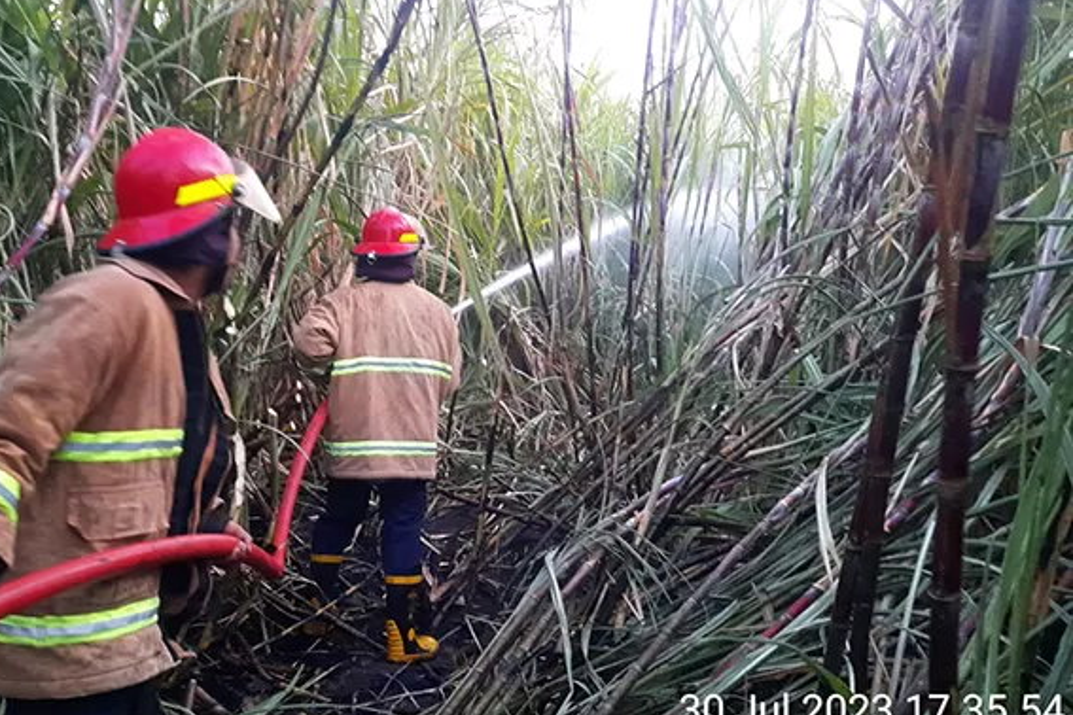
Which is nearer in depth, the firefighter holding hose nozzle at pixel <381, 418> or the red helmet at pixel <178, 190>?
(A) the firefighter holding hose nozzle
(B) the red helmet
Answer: B
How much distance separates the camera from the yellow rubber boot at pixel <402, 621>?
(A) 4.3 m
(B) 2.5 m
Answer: A
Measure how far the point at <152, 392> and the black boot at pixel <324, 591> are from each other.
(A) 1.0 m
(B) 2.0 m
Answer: B
